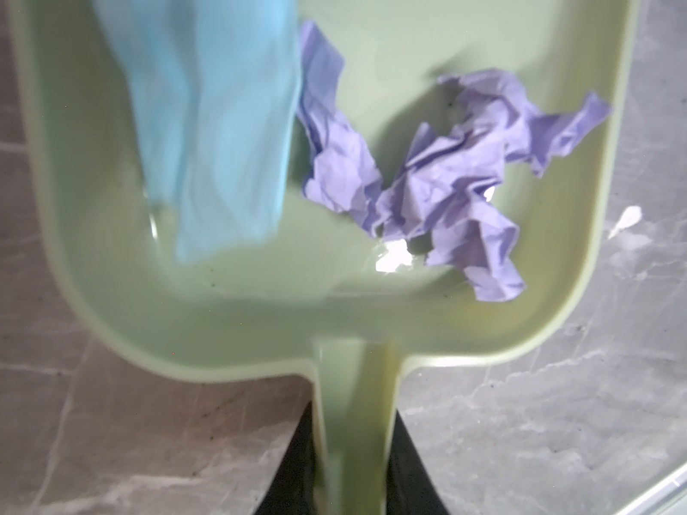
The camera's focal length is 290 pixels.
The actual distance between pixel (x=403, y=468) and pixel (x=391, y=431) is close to 0.8 cm.
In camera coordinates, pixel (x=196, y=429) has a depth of 9.7 cm.
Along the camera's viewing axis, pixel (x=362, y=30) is 7.3 cm out.
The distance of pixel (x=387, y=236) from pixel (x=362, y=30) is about 5.0 cm.
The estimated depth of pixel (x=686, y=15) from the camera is 8.1 cm.
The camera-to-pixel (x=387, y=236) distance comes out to 8.1 cm.
